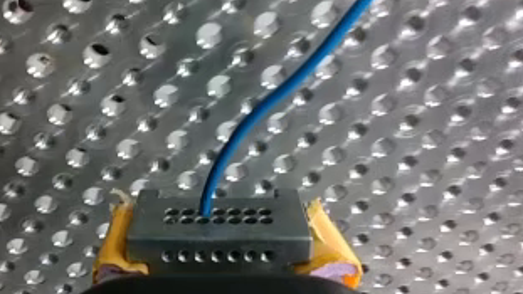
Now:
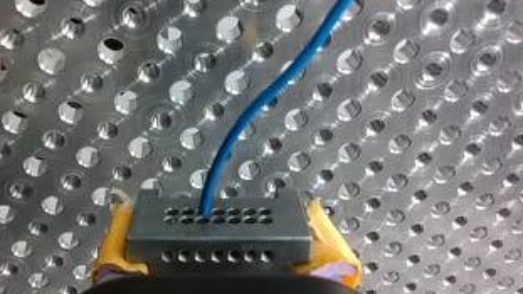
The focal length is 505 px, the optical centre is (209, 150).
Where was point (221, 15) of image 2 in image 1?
[202, 22]
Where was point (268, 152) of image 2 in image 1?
[253, 154]
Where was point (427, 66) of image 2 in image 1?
[406, 72]
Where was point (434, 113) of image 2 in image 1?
[416, 118]
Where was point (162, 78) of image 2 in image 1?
[146, 82]
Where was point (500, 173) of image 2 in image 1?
[486, 177]
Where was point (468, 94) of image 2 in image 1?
[449, 100]
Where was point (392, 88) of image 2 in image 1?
[373, 93]
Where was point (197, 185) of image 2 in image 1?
[186, 186]
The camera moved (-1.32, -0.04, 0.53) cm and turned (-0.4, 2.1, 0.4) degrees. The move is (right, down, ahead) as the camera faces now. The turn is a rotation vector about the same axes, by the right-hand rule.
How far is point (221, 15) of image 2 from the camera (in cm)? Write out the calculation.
Match in image 1: (202, 22)
Lens distortion: small
Corrected for the turn = (202, 22) rotated by (0.4, -2.1, -0.4) degrees = (183, 18)
Shift in x = 183 − 221 = -38 px
Pixels from centre = 183 − 209 = -26 px
Depth = (focal length × move right − pixels from centre × move ahead) / shift = (505 × (-1.32) − (-26) × 0.53) / (-38) = (-666.6 − (-13.78)) / (-38) = -652.82 / (-38) = 17.2 cm
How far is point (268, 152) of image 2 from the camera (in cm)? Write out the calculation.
Match in image 1: (253, 154)
Lens distortion: small
Corrected for the turn = (253, 154) rotated by (0.4, -2.1, -0.4) degrees = (234, 150)
Shift in x = 234 − 268 = -34 px
Pixels from centre = 234 − 209 = 25 px
Depth = (focal length × move right − pixels from centre × move ahead) / shift = (505 × (-1.32) − 25 × 0.53) / (-34) = (-666.6 − 13.25) / (-34) = -679.85 / (-34) = 20.0 cm
